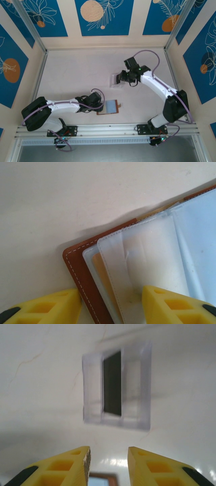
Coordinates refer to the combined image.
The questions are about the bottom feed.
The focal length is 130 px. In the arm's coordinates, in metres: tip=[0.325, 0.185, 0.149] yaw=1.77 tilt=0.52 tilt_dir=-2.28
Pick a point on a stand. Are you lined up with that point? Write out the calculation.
Stand: at (143, 385)
Where the gripper would land: (136, 420)
Gap right in the picture ~ 0.011 m
Gap up in the picture ~ 0.059 m
Picture right, in the arm's axes = (cos(yaw), sin(yaw)) = (cos(1.77), sin(1.77)) = (-0.198, 0.980)
Picture up, in the arm's axes = (-sin(yaw), cos(yaw)) = (-0.980, -0.198)
Move = gap right * picture right + gap up * picture up = 0.011 * (-0.198, 0.980) + 0.059 * (-0.980, -0.198) = (-0.060, -0.001) m
New position = tip + move = (0.325, 0.185) + (-0.060, -0.001) = (0.265, 0.184) m
Length of the move = sqrt((-0.060)**2 + (-0.001)**2) = 0.060 m
Lined up (within 0.02 m)? 0.060 >= 0.02, so no
